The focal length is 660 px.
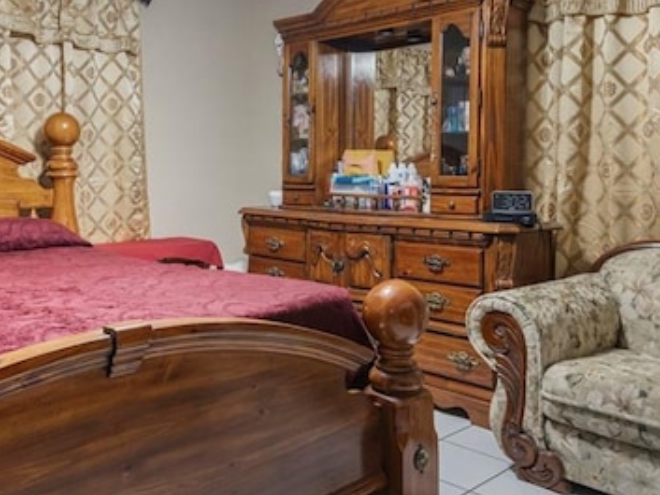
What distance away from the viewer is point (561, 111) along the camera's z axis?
304 cm

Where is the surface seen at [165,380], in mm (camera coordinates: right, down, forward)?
(-337, 269, 1351)

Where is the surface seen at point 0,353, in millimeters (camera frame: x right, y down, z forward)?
(-586, 190, 1146)

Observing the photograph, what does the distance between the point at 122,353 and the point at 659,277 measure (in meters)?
2.14

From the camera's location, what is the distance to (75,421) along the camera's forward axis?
120 cm

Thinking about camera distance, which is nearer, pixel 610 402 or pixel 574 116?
pixel 610 402

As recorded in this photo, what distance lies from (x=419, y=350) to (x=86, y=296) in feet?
5.68

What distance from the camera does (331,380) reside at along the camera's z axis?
1754mm

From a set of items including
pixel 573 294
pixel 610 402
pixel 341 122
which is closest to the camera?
pixel 610 402

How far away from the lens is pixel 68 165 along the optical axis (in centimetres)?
331

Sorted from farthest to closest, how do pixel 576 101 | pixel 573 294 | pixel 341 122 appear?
1. pixel 341 122
2. pixel 576 101
3. pixel 573 294

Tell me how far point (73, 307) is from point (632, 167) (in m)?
2.39

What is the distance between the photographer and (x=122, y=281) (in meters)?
1.96

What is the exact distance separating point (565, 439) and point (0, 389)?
1.83m

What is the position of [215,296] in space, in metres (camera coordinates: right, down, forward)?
(-0.31, 0.13, 1.77)

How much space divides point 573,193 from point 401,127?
94cm

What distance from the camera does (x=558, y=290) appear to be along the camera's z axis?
254 centimetres

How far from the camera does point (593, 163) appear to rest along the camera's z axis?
3.02 m

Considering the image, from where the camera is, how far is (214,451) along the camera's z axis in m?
1.47

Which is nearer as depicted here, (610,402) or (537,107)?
(610,402)

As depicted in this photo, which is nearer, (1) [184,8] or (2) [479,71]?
(2) [479,71]

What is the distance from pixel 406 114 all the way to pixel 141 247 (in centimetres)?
155

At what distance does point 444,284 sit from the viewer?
2.96 m
